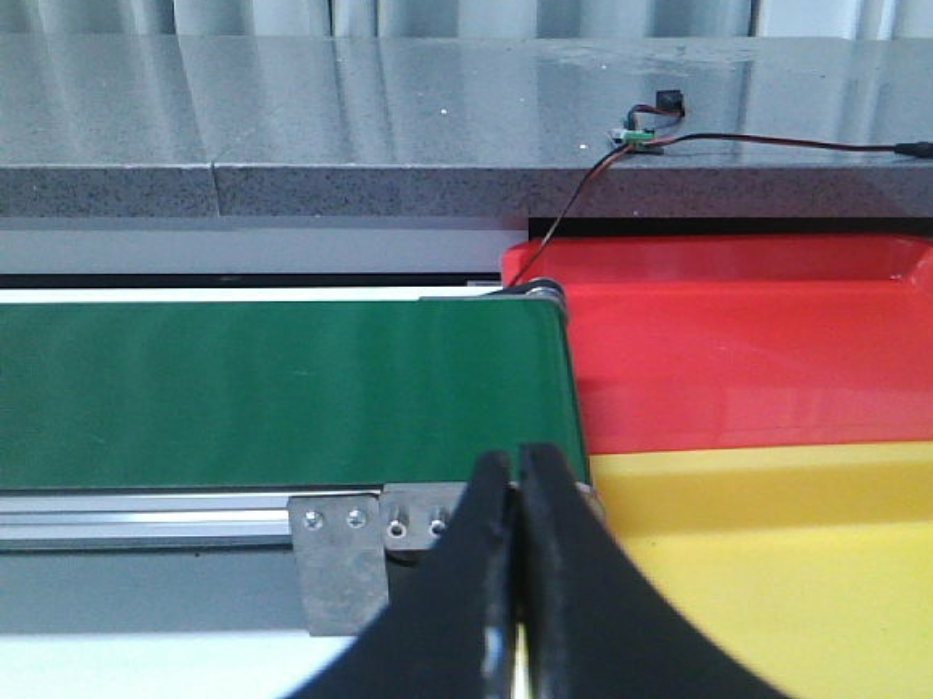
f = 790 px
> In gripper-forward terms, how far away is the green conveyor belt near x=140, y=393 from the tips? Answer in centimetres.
about 20.7 centimetres
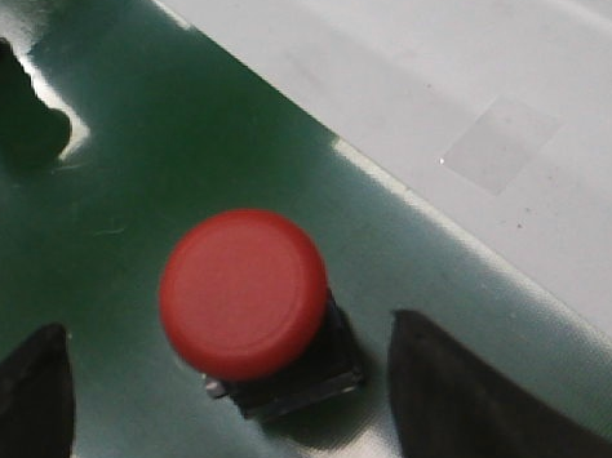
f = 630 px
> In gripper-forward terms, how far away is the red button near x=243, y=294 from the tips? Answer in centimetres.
about 3.3 centimetres
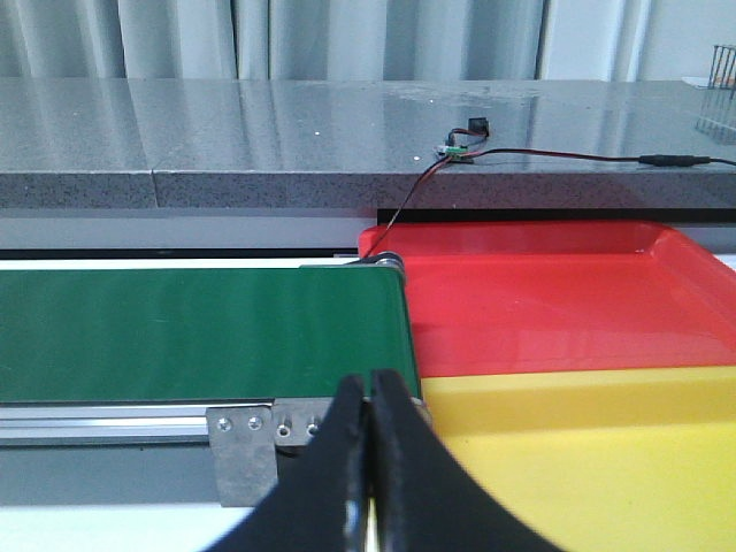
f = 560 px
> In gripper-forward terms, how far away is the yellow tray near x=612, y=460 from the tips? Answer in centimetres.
about 18.2 centimetres
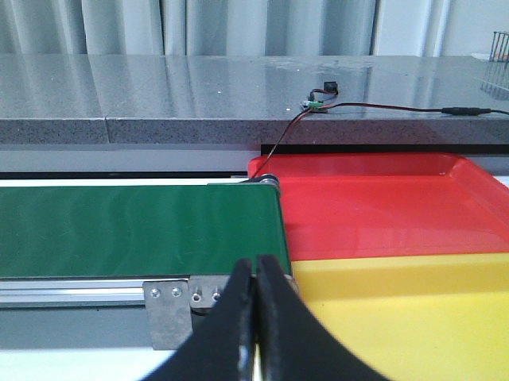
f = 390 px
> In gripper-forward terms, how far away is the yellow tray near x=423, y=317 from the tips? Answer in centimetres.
about 18.2 centimetres
